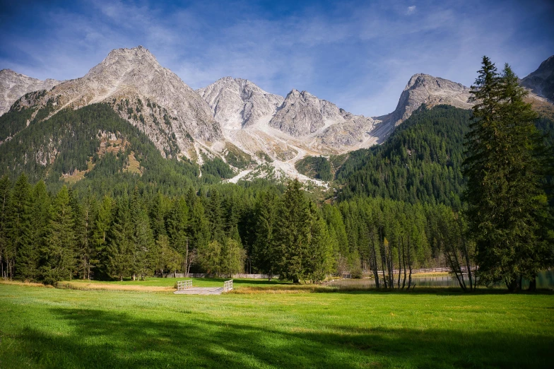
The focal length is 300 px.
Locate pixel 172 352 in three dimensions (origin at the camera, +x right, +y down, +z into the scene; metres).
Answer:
(-3.12, 4.99, 8.89)

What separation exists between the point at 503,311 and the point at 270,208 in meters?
55.7

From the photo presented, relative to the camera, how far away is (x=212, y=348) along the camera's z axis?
9.62m

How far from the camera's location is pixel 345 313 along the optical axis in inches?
698

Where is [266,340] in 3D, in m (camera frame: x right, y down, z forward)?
(-0.37, 5.70, 10.94)

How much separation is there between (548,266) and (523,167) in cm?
841

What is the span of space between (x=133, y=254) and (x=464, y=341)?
2423 inches

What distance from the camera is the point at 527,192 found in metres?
25.2

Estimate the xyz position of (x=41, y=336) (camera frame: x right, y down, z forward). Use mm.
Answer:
(-7673, 4958, 9742)

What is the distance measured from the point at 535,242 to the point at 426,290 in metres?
12.5

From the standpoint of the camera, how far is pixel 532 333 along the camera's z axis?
1072cm

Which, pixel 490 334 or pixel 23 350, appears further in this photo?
pixel 490 334

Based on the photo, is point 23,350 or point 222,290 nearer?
point 23,350

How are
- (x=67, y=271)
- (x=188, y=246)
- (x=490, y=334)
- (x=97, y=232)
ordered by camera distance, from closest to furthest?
(x=490, y=334) → (x=67, y=271) → (x=97, y=232) → (x=188, y=246)

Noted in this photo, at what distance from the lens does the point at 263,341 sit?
422 inches

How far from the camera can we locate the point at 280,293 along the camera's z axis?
116 feet

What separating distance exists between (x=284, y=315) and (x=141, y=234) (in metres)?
54.6

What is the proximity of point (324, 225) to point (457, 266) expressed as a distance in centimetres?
3518

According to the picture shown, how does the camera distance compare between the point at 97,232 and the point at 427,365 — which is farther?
the point at 97,232

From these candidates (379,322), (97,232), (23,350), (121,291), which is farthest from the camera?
(97,232)

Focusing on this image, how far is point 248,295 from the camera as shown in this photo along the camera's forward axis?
109 ft

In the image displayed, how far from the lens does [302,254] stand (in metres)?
49.3

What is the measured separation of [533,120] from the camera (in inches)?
1051
